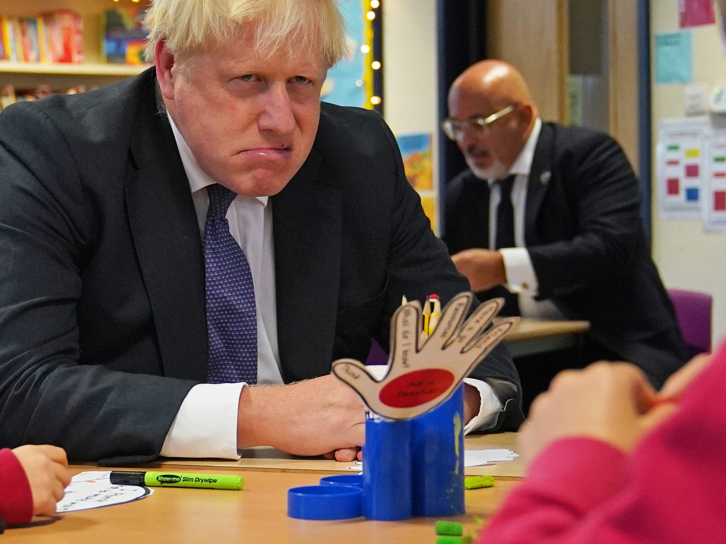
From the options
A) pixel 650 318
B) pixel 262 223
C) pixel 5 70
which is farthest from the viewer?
pixel 5 70

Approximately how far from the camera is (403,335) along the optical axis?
1341 mm

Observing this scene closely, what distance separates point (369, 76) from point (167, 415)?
4744 millimetres

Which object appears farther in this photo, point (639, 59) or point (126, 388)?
point (639, 59)

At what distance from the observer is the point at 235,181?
6.68 ft

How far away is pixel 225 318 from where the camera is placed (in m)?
2.02

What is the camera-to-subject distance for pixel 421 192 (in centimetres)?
614

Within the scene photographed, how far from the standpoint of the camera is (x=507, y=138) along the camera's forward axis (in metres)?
4.43

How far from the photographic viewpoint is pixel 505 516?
700 millimetres

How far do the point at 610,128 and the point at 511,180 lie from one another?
48.4 inches

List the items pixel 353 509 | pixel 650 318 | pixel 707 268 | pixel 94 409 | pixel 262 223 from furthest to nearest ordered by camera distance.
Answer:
1. pixel 707 268
2. pixel 650 318
3. pixel 262 223
4. pixel 94 409
5. pixel 353 509

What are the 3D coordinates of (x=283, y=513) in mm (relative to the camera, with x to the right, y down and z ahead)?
(-80, 241, 1420)

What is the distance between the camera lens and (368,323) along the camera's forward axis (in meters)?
2.22

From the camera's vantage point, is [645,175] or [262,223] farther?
[645,175]

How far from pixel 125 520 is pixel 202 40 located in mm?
830

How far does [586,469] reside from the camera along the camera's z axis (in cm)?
70

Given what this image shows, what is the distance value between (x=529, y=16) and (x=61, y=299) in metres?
4.18

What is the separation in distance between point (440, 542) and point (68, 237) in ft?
2.90

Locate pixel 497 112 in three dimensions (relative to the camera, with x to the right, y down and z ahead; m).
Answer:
(0.41, -0.49, 4.40)

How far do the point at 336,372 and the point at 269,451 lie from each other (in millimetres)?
533

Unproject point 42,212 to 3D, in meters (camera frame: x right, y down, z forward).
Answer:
(-0.44, -0.08, 1.92)

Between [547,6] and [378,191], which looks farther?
[547,6]

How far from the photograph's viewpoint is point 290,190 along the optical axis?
2.14 meters
